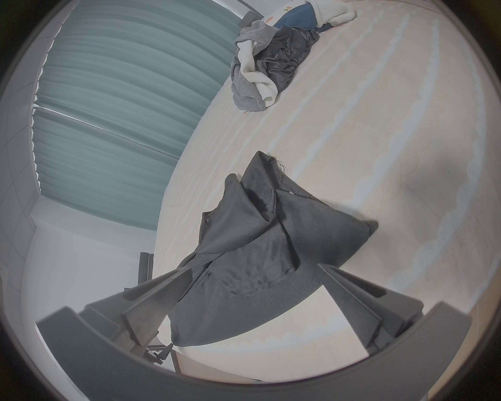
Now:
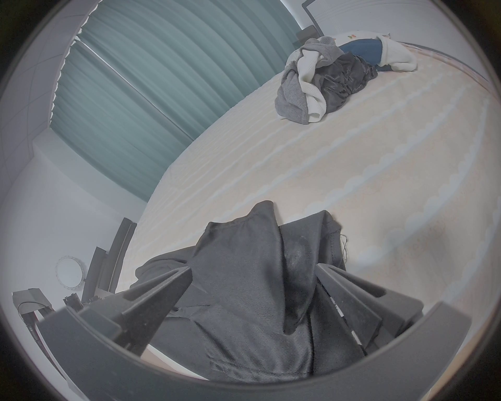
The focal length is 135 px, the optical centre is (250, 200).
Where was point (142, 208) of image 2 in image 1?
[154, 238]
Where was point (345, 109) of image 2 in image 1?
[295, 82]
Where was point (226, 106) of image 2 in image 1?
[198, 116]
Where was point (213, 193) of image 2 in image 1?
[205, 201]
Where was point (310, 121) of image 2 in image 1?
[267, 106]
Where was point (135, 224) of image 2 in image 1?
[152, 254]
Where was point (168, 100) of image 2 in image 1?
[142, 130]
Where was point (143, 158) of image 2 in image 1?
[139, 192]
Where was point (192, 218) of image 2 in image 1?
[195, 229]
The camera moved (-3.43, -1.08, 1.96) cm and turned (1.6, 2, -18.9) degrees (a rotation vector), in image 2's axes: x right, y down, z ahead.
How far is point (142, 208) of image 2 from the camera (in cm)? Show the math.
In image 1: (154, 238)
Lens distortion: too large to triangulate
Depth ≈ 205.6 cm
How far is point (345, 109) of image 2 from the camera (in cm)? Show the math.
In image 1: (295, 82)
Lens distortion: too large to triangulate
Depth ≈ 20.3 cm
